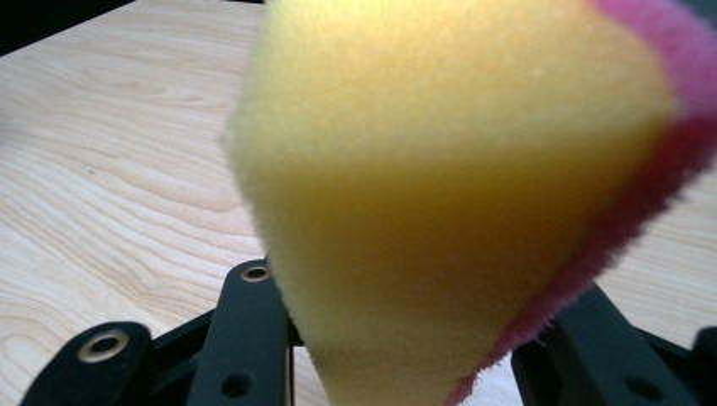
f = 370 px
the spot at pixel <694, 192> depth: 8.7 in.
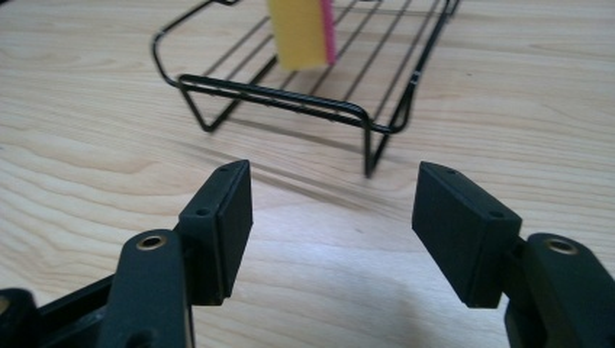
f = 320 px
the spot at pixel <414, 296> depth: 4.8 in.
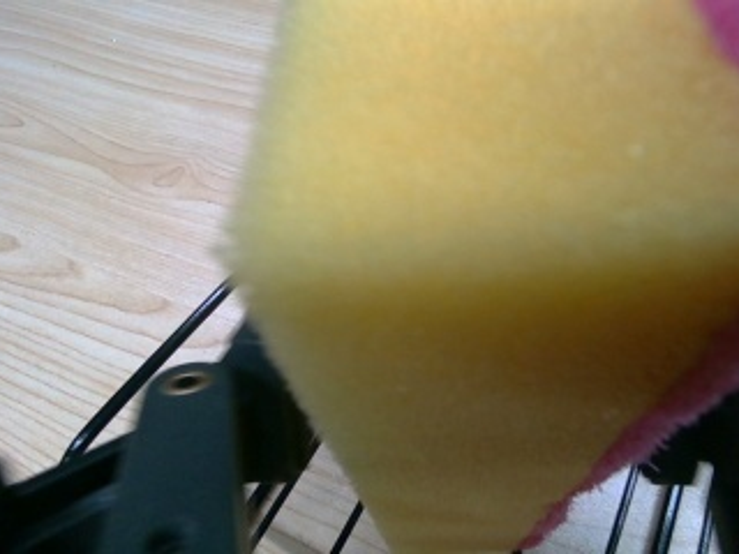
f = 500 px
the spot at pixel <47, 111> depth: 11.3 in.
